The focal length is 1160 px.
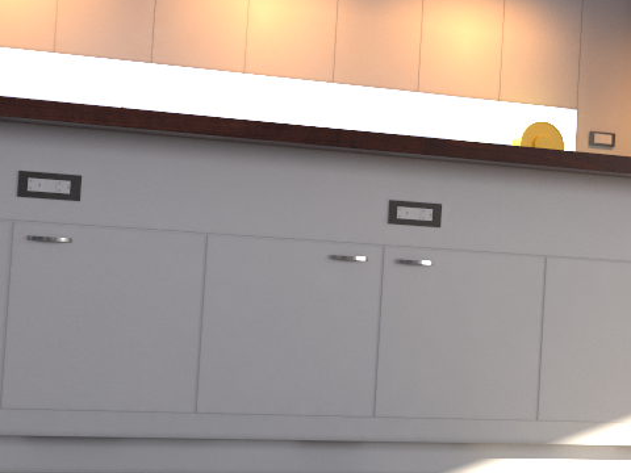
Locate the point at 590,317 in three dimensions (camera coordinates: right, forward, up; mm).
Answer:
(817, 3532, -240)

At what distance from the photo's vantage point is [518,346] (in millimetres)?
3449

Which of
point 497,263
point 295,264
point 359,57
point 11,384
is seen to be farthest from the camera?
point 359,57

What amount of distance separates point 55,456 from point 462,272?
4.10 feet

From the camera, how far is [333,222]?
3249 mm

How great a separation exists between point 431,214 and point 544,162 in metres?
0.35

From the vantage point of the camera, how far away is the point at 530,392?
3462 millimetres

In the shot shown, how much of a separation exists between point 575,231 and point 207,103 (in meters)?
3.00

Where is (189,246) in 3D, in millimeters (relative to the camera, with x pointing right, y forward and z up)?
(-337, 3109, -26)

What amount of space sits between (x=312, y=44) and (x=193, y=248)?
3137 mm

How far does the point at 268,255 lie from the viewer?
10.5 ft

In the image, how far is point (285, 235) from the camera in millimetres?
3202

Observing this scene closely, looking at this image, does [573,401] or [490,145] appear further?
[573,401]

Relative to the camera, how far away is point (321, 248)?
3238 mm

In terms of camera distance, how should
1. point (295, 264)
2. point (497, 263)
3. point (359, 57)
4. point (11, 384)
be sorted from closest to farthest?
point (11, 384), point (295, 264), point (497, 263), point (359, 57)

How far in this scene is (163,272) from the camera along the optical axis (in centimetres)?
309

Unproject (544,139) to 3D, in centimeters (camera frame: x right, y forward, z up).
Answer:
(121, 625, 51)

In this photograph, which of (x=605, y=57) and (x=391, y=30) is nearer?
(x=391, y=30)

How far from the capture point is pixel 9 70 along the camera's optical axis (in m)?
5.75

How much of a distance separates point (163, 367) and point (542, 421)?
3.79ft

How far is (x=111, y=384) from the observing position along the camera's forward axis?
3.04 meters

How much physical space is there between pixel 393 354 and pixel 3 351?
1084mm

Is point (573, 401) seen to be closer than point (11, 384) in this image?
No
